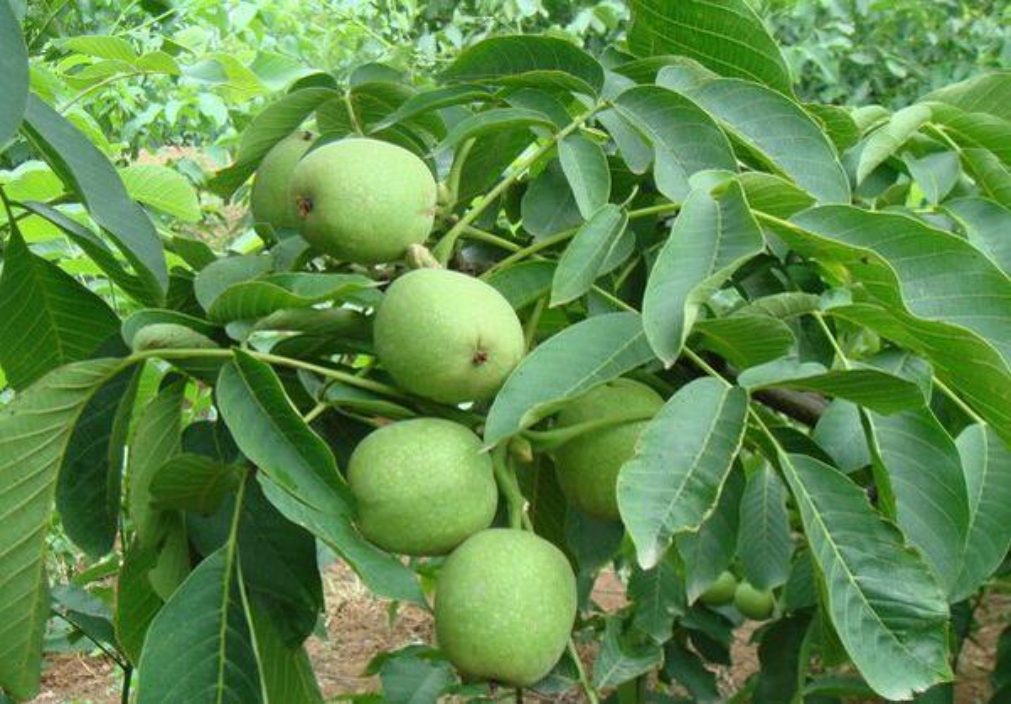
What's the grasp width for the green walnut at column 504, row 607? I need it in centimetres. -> Probably around 4.5 cm.
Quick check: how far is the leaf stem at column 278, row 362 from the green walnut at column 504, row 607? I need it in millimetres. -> Best guess: 121 mm.
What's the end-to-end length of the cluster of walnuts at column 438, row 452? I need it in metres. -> around 0.187 m
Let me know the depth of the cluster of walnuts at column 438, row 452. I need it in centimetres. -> The cluster of walnuts at column 438, row 452 sits about 60.4 cm away.
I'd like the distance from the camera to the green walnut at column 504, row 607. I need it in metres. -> 0.593 m from the camera.
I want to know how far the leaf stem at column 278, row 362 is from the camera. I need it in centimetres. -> 64.5 cm or so.
